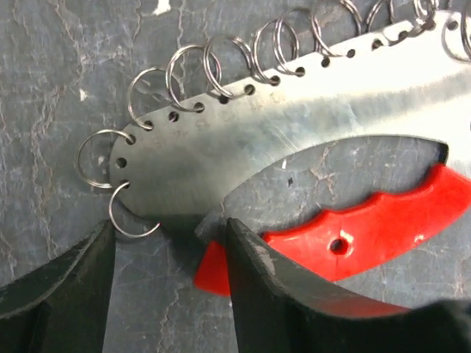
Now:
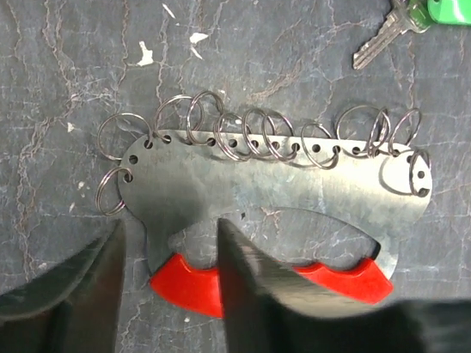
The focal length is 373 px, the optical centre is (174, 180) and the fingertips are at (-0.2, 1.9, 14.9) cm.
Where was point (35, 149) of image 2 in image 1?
[47, 123]
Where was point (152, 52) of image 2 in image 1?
out of view
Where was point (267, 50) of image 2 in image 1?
out of view
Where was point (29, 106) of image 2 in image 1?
[36, 76]
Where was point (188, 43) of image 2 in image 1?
out of view
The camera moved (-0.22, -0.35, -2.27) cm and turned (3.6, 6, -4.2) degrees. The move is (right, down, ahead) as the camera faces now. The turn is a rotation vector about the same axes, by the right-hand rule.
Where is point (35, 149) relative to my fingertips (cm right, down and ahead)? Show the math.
Match in image 1: (47, 123)
Lens distortion: small
With the camera's turn undone = (47, 123) rotated by (-3.6, -6, 4.2) degrees = (7, 134)
Shift in x = 7 − 35 = -28 px
Pixels from centre = 7 − 174 = -167 px
Depth = (focal length × move right − pixels from centre × move ahead) / shift = (373 × (-0.22) − (-167) × (-2.27)) / (-28) = (-82.06 − 379.09) / (-28) = -461.15 / (-28) = 16.5 cm
Right of the camera = (x − centre x) × depth / focal length = (35 − 174) × 16.5 / 373 = -6.1 cm
Down from the camera = (y − centre y) × depth / focal length = (149 − 180) × 16.5 / 373 = -1.4 cm
Offset = (right, down, depth) − fingertips = (-6.1, -1.4, 16.5) − (-0.2, 1.9, 14.9) = (-5.9, -3.3, 1.6) cm
Between the fingers? no
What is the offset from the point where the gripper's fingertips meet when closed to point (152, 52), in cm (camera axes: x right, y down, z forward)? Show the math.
Match in image 1: out of view, so can't triangulate
Estimated depth ≈ 16.6 cm
Right of the camera = (x − centre x) × depth / focal length = (152 − 174) × 16.6 / 373 = -1.0 cm
Down from the camera = (y − centre y) × depth / focal length = (52 − 180) × 16.6 / 373 = -5.7 cm
Offset = (right, down, depth) − fingertips = (-1.0, -5.7, 16.6) − (-0.2, 1.9, 14.9) = (-0.8, -7.6, 1.7) cm
Between the fingers? no
